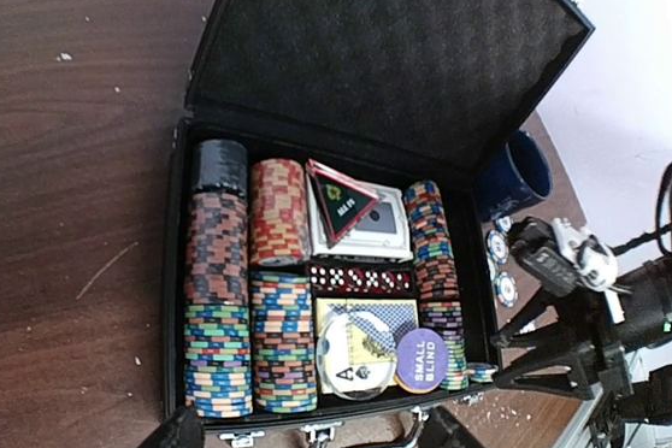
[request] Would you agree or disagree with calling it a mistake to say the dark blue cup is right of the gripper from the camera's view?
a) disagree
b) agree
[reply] a
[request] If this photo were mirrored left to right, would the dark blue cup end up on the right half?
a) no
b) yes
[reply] a
